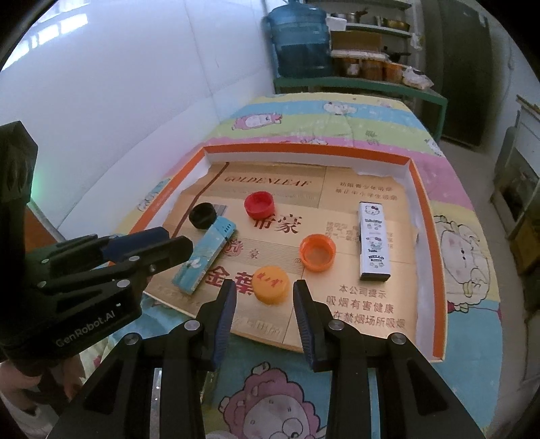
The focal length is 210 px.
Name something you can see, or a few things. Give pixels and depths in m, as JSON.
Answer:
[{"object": "yellow cap", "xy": [271, 283], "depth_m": 0.155}]

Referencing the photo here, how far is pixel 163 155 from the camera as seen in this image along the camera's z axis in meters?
0.34

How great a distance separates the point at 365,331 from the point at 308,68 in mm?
977

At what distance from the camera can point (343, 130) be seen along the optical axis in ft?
1.09

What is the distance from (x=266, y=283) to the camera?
0.16m

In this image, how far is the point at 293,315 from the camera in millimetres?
147

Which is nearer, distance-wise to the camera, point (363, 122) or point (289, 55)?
point (363, 122)

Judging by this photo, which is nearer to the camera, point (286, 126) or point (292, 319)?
point (292, 319)

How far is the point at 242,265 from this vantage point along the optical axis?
0.18 metres

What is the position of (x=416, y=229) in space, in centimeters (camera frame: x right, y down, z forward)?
(14.9, -0.2, 16.8)

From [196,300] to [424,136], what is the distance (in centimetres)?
48.0

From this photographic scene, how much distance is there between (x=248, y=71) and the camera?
55.4 centimetres

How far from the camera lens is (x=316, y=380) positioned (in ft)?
0.37

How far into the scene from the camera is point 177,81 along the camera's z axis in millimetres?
313

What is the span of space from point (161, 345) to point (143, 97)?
1.231 feet

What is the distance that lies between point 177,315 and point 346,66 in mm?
1040

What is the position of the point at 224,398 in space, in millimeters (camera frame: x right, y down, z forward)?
(-30, 121, 113)

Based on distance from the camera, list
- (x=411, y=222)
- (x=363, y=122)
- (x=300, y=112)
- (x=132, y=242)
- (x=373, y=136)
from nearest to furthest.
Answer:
1. (x=132, y=242)
2. (x=411, y=222)
3. (x=373, y=136)
4. (x=363, y=122)
5. (x=300, y=112)
